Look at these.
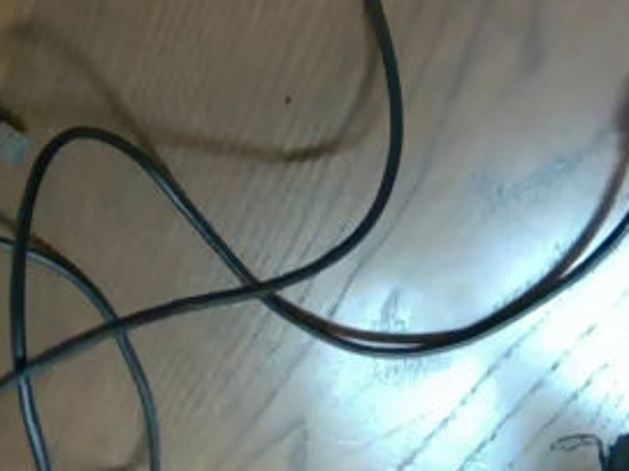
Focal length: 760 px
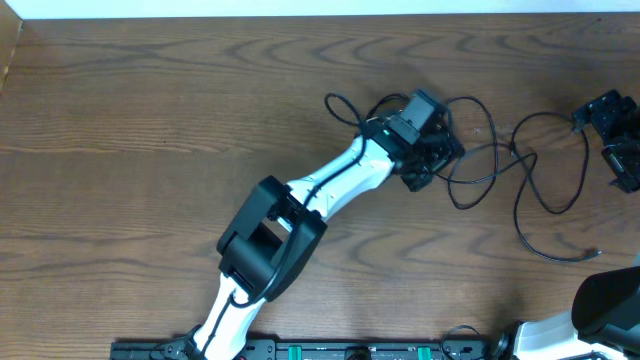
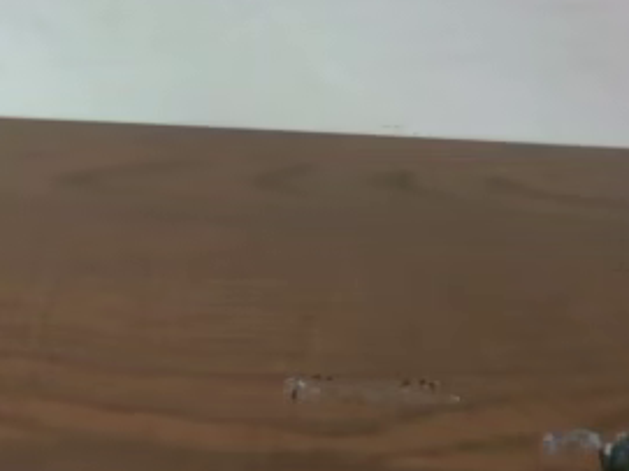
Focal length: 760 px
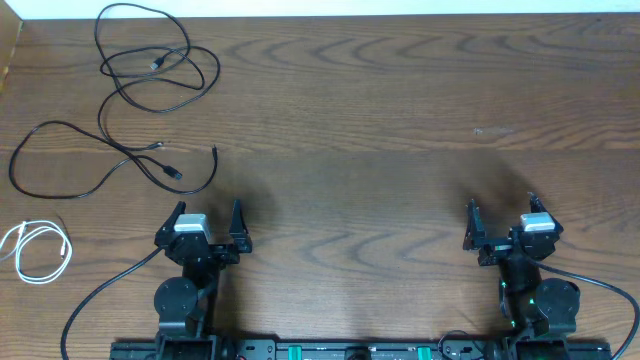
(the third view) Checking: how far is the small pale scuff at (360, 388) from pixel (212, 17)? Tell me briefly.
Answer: Close to 0.327 m.
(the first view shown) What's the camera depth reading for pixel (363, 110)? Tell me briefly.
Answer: Roughly 0.293 m.
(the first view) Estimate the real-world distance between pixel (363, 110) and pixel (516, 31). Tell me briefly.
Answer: That's roughly 0.061 m.
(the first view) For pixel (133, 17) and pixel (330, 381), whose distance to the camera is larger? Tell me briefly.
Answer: The farther one is pixel (330, 381).
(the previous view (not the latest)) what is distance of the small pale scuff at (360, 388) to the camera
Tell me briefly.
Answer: About 0.361 m.
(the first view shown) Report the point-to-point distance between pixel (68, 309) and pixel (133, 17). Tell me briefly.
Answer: Looks like 0.126 m.
